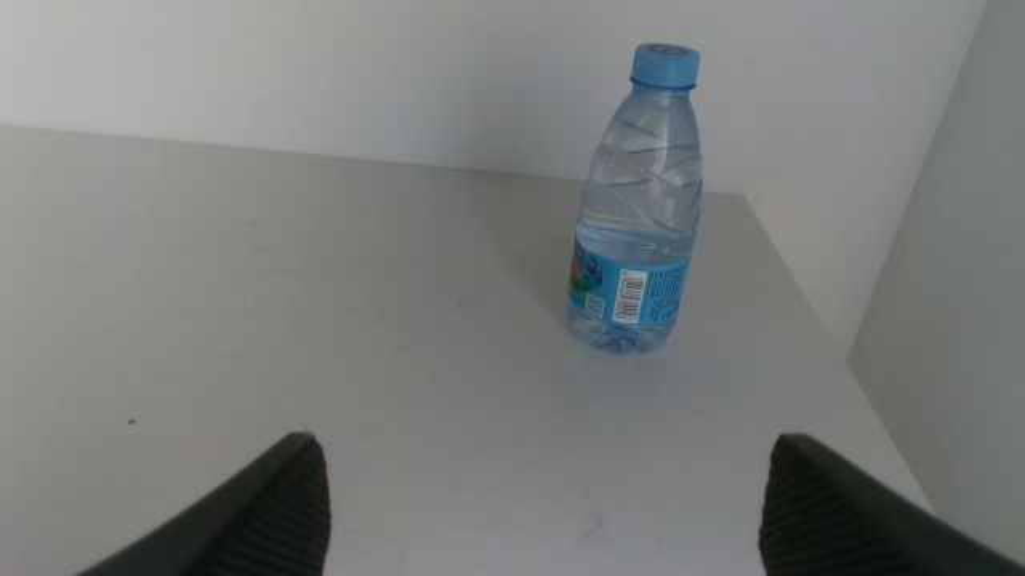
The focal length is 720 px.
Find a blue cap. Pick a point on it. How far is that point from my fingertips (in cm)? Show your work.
Where the fingertips would meet: pixel (552, 479), depth ≈ 11.9 cm
Blue cap: pixel (663, 61), depth ≈ 34.5 cm
Ahead = object depth − fingertip depth = 34.5 − 11.9 = 22.6 cm
Right of the fingertips ≈ 6.5 cm
Down from the fingertips ≈ -13.9 cm
Straight-line distance = √(ahead² + right² + down²) = √(22.6² + 6.5² + (-13.9)²) = 27.3 cm
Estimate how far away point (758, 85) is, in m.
0.592
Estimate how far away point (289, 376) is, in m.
0.379
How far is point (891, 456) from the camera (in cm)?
36.6
